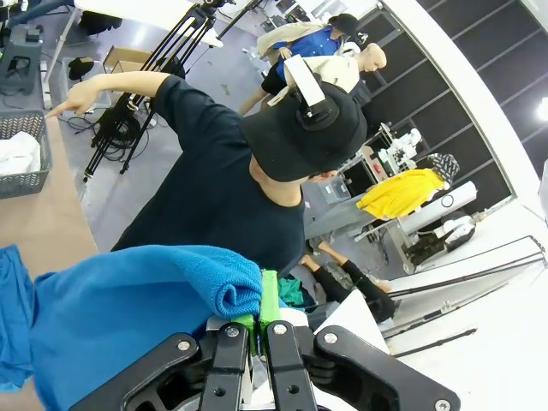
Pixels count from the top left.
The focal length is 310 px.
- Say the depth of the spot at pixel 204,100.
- Depth: 748mm.
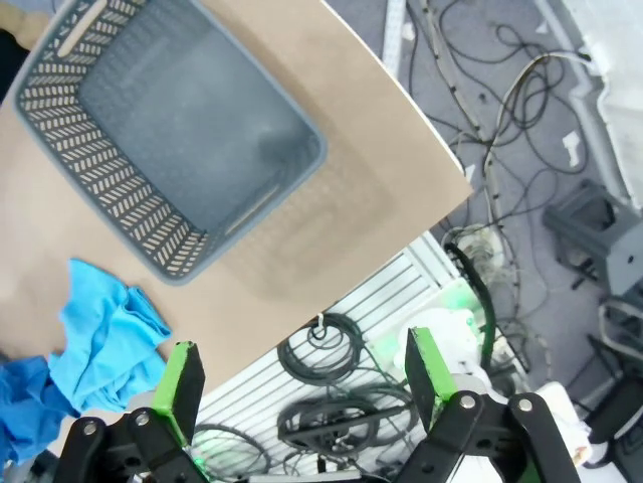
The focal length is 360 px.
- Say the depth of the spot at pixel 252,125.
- Depth: 413mm.
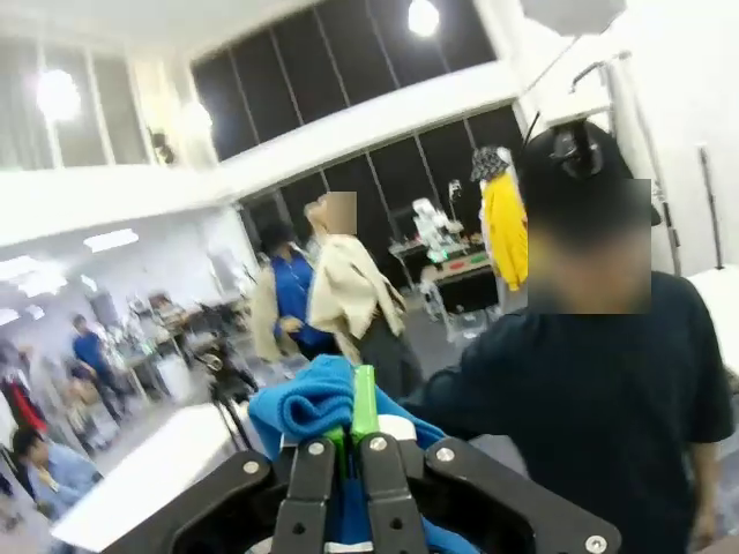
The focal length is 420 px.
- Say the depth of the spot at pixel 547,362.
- Depth: 632mm.
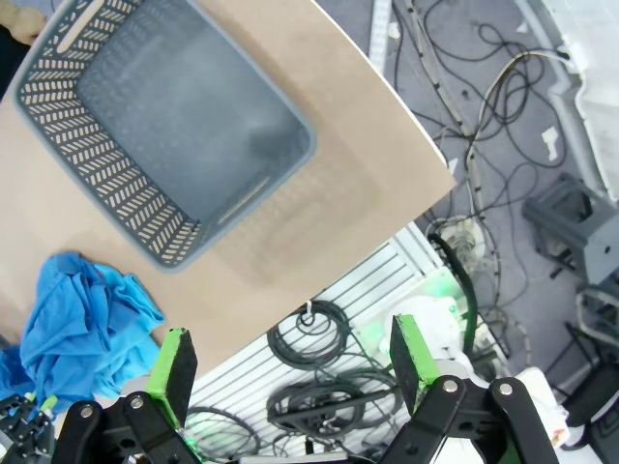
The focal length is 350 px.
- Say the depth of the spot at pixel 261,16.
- Depth: 364mm.
